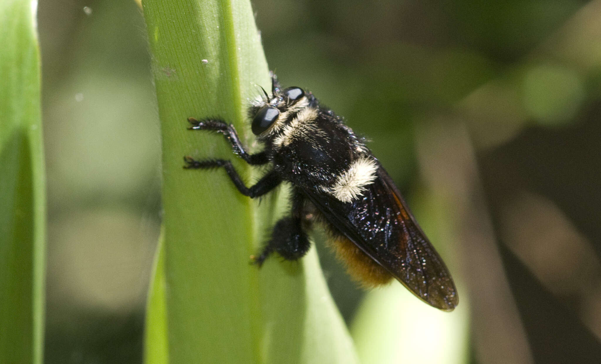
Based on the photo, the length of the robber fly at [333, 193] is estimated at 1 in.
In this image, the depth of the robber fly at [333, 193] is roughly 2 in.
